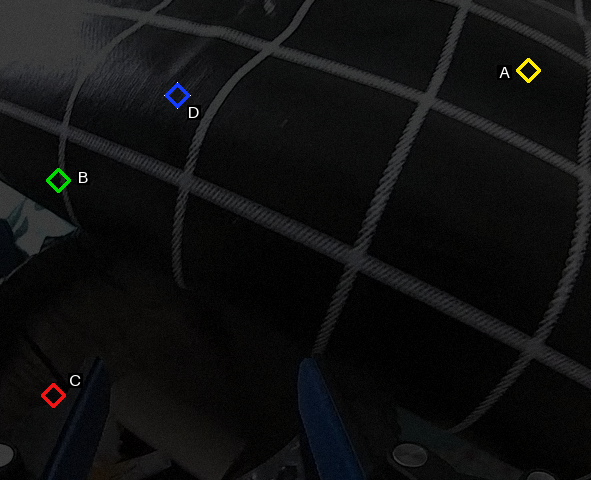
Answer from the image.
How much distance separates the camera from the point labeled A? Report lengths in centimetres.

The camera is 12.4 centimetres from the point labeled A.

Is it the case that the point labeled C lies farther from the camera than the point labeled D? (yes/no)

yes

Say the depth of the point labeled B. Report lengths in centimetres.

14.1 centimetres from the camera.

